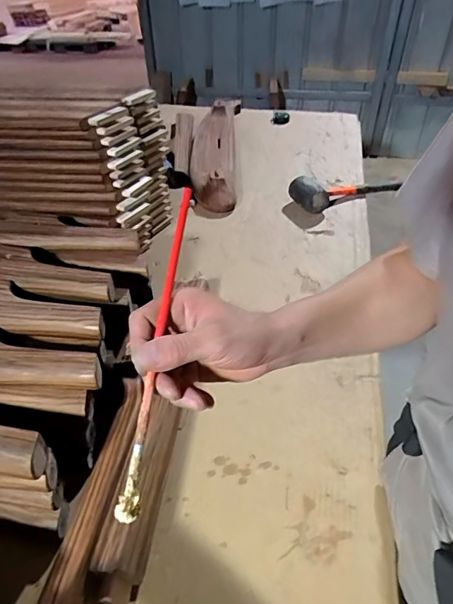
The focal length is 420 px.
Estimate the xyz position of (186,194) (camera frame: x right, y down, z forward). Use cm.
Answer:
(-3.3, -9.0, 35.0)

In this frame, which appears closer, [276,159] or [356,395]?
[356,395]

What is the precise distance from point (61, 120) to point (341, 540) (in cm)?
83.9

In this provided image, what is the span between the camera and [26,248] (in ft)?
2.550

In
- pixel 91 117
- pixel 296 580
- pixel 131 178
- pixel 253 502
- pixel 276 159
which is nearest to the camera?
pixel 296 580

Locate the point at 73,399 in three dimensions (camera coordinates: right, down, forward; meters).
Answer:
(-0.200, 0.127, 0.551)

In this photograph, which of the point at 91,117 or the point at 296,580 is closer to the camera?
the point at 296,580

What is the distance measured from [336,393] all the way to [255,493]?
0.219 m

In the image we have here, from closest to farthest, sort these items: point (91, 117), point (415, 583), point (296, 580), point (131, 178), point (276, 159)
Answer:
point (415, 583)
point (296, 580)
point (91, 117)
point (131, 178)
point (276, 159)

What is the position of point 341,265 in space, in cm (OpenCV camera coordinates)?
(26.4, -8.4, 96.7)

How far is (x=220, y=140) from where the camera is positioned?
149.8 cm

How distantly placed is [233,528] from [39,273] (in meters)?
0.486

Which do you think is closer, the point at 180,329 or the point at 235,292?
the point at 180,329

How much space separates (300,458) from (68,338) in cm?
38.0

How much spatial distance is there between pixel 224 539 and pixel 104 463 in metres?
0.178

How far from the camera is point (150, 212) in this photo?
3.288ft

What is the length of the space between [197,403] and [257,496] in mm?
325

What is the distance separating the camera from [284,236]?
1074mm

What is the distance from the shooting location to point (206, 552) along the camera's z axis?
51.3 cm

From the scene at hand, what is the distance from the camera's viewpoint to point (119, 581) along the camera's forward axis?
0.468m

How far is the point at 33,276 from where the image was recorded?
689 mm

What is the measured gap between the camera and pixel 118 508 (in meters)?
0.272

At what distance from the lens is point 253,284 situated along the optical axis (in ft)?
2.999
